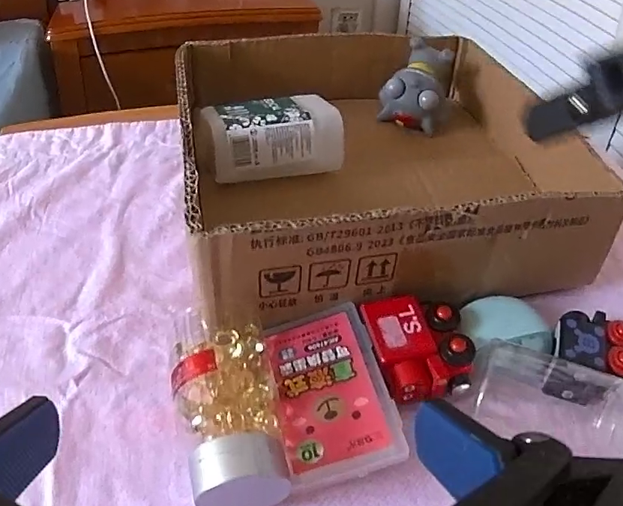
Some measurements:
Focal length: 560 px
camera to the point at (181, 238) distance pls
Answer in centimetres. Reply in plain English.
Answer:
The estimated depth of the point at (181, 238) from the camera is 35 cm.
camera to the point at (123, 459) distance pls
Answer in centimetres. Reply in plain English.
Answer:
The estimated depth of the point at (123, 459) from the camera is 23 cm.
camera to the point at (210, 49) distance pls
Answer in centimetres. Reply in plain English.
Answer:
The estimated depth of the point at (210, 49) from the camera is 42 cm.
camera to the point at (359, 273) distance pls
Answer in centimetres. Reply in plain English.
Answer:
The estimated depth of the point at (359, 273) from the camera is 27 cm.
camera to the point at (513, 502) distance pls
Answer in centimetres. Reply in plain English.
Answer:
The estimated depth of the point at (513, 502) from the camera is 7 cm.
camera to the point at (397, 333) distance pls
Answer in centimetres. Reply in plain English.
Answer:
The estimated depth of the point at (397, 333) from the camera is 27 cm.
